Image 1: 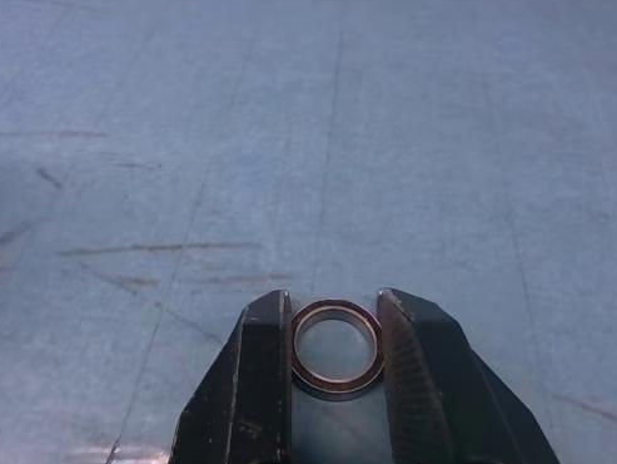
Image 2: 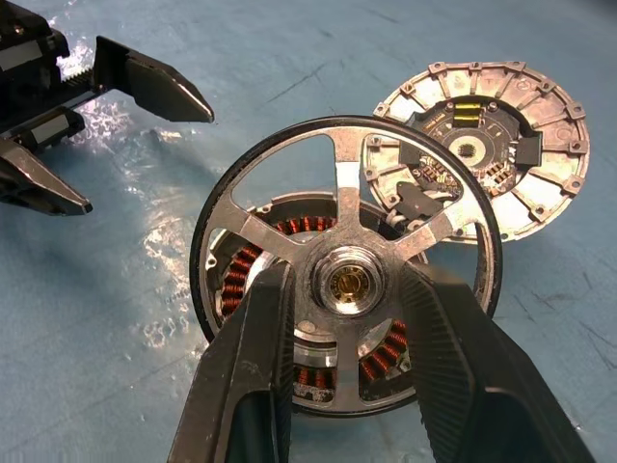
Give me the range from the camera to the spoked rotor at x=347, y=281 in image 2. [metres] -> 0.097 meters
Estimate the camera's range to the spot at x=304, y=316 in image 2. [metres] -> 0.099 meters
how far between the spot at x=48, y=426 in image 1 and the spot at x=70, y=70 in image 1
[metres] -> 0.123 meters
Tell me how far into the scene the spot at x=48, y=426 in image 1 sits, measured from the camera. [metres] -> 0.089 meters
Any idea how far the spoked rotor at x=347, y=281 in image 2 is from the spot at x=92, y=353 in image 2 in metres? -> 0.130 meters
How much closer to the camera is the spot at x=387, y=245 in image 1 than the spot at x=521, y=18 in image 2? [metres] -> 0.231 meters
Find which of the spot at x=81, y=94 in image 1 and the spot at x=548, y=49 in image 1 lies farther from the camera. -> the spot at x=548, y=49 in image 1
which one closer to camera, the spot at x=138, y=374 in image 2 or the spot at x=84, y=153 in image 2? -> the spot at x=138, y=374 in image 2
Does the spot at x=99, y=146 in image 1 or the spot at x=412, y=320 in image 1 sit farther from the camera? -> the spot at x=99, y=146 in image 1
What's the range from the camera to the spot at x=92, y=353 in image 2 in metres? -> 0.163 meters
